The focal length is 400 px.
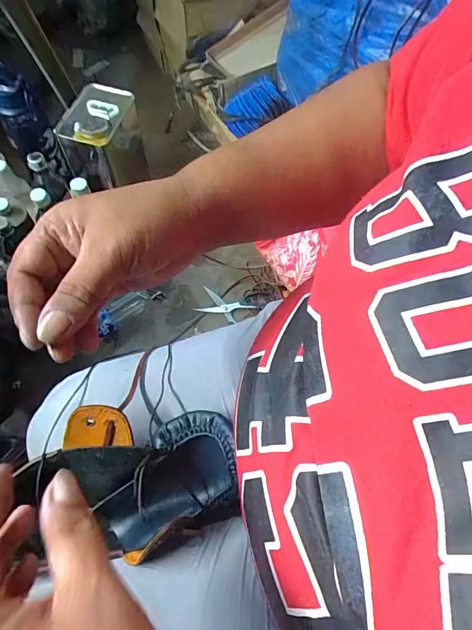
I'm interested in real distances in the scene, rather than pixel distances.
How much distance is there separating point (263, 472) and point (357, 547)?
0.088 m

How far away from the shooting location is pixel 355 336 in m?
0.165

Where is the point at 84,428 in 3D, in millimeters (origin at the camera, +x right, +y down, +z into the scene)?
(-121, 91, 317)

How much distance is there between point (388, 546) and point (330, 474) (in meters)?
0.033

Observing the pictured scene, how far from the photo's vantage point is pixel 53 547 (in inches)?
6.74

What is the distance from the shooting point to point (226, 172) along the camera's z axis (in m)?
0.249

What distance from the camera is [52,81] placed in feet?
3.014

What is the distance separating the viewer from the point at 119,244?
21.5 cm

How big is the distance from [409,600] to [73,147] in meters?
0.867

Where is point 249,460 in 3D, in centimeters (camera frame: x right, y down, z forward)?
(0.8, 9.2, 24.9)

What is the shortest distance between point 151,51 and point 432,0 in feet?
2.860

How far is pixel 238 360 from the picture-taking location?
0.365m

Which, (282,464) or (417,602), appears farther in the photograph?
(282,464)

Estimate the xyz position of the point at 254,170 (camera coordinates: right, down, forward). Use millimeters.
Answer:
(12, -91, 250)

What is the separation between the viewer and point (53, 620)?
0.148 m

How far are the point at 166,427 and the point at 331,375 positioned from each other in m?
0.197

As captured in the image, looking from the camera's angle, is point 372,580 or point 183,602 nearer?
point 372,580

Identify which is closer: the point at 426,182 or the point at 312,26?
the point at 426,182

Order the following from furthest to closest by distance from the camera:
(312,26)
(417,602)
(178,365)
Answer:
(312,26) → (178,365) → (417,602)

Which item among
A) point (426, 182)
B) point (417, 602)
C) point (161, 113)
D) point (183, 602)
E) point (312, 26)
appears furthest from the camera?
point (161, 113)

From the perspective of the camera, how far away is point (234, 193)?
0.814 feet

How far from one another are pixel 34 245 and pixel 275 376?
158 mm

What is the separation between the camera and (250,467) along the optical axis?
0.248 metres
